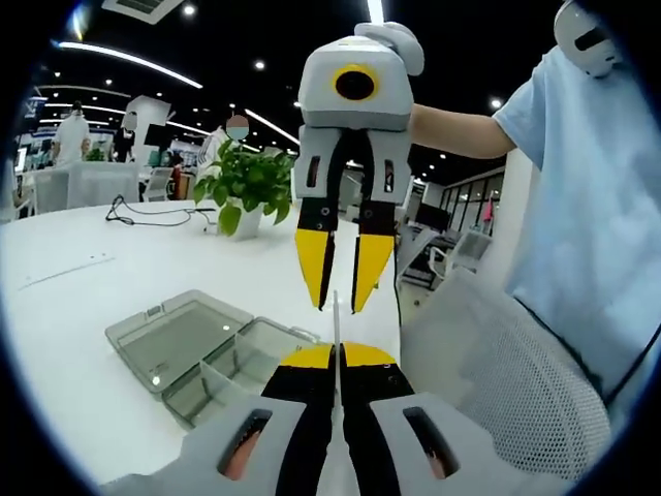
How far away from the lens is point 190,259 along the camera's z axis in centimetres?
40.6

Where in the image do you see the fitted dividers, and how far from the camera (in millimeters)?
(235, 357), 194 millimeters

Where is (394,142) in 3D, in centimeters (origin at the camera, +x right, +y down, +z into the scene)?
(4.1, -7.4, 13.8)

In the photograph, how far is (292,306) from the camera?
1.203ft

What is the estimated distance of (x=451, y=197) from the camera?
5.496 m

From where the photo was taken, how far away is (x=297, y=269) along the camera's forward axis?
21.44 inches

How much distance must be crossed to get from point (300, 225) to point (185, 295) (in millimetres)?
232

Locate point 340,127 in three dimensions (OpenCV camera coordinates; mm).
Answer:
(3, -88, 144)

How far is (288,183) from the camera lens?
65.5 centimetres

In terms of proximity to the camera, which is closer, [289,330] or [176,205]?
[289,330]

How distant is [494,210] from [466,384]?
3050 millimetres

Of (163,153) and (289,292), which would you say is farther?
(163,153)

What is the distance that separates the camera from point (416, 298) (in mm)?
2448

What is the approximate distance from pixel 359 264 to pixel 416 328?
289mm

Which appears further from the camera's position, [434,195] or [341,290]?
[434,195]

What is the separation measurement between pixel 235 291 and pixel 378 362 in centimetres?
33.8

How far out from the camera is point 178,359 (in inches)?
5.84

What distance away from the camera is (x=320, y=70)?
0.308 feet
